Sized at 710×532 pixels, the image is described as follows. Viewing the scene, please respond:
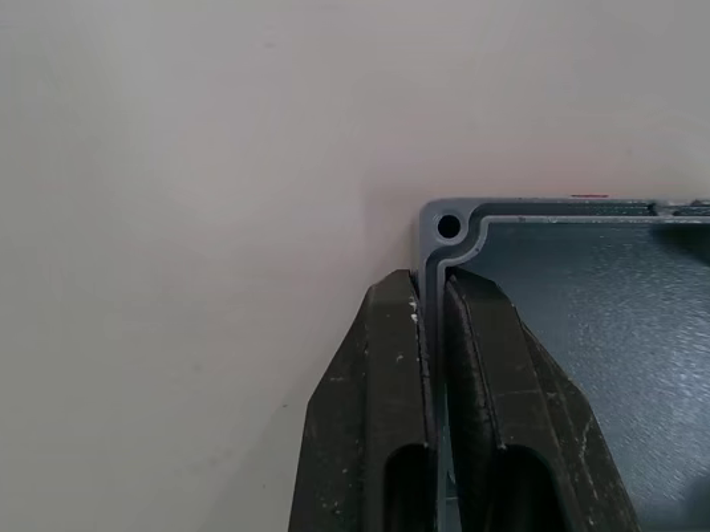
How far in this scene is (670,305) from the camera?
9.6 centimetres

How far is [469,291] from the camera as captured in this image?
0.08 meters

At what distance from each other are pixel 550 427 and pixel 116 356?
0.293 feet

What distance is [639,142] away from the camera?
11.2 centimetres

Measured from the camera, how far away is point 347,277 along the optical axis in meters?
0.11

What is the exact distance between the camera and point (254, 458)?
11.4 centimetres

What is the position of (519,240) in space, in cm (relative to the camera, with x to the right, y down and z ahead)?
(3.1, -0.5, 9.6)

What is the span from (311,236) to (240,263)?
0.052 ft

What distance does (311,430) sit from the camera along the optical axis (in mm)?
63

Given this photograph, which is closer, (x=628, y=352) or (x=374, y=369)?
(x=374, y=369)

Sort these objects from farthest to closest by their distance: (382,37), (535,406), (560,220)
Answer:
(382,37) > (560,220) > (535,406)

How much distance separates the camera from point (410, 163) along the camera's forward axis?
111 millimetres

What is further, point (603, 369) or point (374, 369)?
point (603, 369)

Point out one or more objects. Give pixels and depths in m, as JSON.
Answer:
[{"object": "lid", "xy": [601, 325], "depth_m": 0.096}]

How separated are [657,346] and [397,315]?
0.180ft

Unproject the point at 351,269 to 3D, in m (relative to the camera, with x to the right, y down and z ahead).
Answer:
(-0.001, 0.001, 0.112)

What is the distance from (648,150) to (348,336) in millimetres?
84

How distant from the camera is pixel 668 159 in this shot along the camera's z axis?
0.11 metres
